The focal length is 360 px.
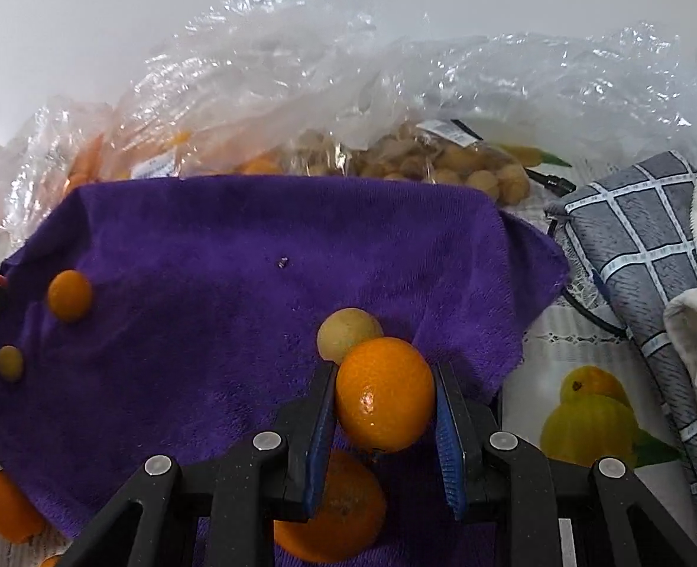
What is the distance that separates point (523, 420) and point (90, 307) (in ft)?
0.82

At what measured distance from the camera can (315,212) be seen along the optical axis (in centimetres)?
20.2

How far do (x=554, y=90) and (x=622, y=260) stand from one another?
0.09m

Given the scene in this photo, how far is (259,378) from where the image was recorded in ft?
0.51

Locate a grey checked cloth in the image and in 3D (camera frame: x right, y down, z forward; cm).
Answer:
(643,255), at (14.4, -1.4, 13.6)

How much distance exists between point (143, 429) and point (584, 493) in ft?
0.57

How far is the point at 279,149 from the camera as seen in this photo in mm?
215

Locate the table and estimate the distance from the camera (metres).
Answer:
[561,350], 0.152 metres

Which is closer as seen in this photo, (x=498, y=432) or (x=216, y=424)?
(x=498, y=432)

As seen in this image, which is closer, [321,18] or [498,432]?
[498,432]

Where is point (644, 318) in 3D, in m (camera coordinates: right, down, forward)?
(0.129, 0.016, 0.121)

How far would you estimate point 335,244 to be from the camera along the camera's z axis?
20.1 cm

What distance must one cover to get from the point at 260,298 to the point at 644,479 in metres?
0.21

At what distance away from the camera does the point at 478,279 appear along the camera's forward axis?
0.15 m

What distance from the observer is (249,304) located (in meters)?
0.19

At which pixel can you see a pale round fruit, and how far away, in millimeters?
(345, 329), 142 millimeters

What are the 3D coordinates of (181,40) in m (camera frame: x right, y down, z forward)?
(-0.149, -0.204, 0.237)

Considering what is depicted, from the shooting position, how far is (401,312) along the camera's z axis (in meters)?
0.17

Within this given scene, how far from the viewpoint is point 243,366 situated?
16.1 centimetres

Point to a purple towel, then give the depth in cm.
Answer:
[236, 255], 21.0 cm

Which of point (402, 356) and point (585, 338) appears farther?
point (585, 338)
